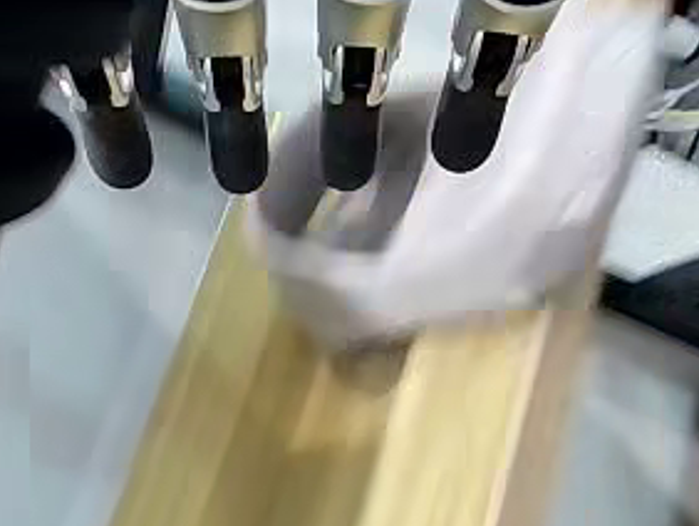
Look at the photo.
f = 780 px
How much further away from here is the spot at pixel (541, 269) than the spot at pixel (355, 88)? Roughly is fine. roughly 57mm
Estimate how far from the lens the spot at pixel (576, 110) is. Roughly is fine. roughly 216mm
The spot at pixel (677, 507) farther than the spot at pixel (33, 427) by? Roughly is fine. roughly 81mm
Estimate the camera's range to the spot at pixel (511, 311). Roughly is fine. roughly 239mm
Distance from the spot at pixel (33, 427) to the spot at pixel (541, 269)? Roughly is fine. roughly 400mm
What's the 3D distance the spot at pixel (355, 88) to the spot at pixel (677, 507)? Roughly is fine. roughly 530mm
